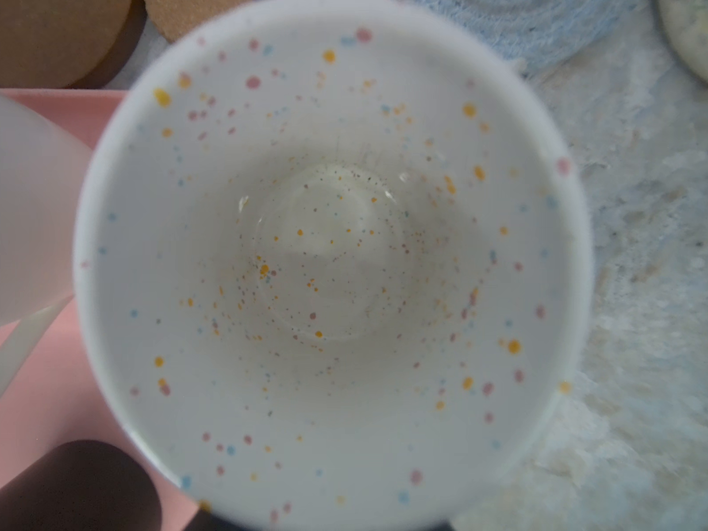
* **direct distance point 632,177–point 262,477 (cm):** 18.6
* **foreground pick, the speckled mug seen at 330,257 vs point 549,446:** speckled mug seen at 330,257
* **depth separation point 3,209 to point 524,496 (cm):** 9.5
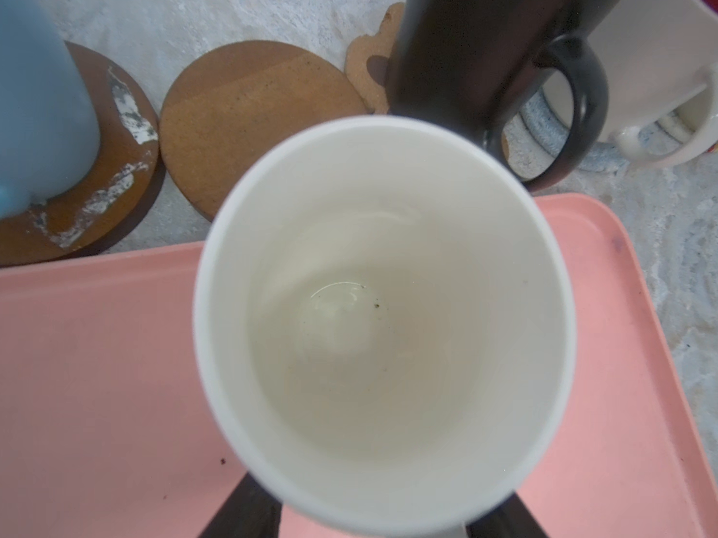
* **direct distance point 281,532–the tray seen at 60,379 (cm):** 11.4
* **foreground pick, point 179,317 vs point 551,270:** point 551,270
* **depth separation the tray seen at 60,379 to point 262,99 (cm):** 3.8
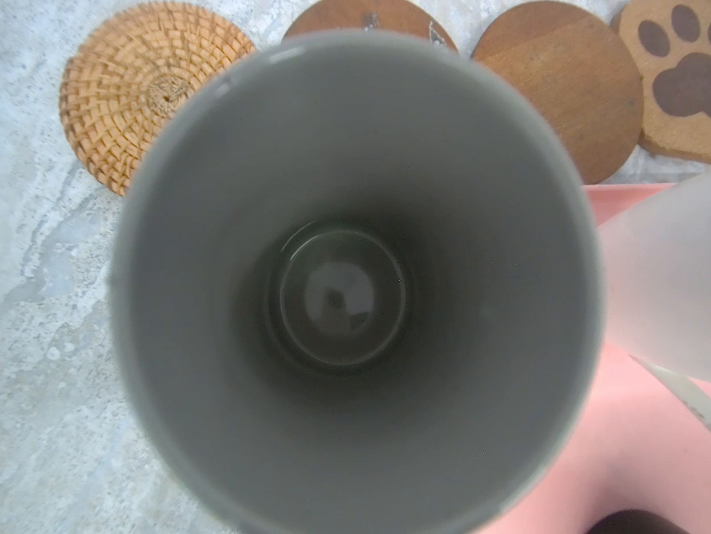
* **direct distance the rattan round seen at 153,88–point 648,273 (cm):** 24.2
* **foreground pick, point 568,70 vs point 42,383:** point 42,383
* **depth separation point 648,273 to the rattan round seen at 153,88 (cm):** 4.9
